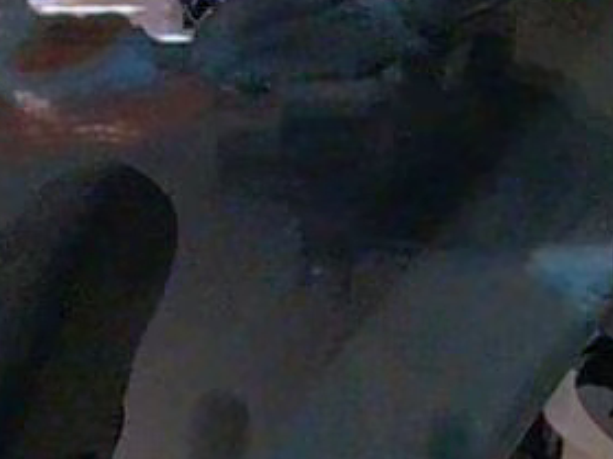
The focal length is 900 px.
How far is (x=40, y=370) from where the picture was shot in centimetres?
6.9

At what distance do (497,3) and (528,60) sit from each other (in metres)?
0.081

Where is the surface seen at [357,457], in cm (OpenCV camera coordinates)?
(1.0, 4.7, 18.8)

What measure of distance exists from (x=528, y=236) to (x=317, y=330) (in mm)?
53

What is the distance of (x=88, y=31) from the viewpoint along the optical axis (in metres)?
0.214

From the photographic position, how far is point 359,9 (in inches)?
5.62

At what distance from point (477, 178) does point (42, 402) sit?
15.0 cm

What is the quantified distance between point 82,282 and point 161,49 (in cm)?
14.4

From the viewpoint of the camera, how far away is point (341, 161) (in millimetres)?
206

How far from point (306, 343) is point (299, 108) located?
0.182 ft

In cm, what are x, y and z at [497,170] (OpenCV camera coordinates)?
(4.4, -1.4, 20.6)

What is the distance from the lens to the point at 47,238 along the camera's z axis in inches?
3.15

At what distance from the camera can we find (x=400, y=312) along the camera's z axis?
0.196 metres

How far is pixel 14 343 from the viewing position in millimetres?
68

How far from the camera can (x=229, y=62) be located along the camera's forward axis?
0.557 ft

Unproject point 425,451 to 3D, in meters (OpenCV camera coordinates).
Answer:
(0.025, 0.046, 0.190)

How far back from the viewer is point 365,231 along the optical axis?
20.1cm
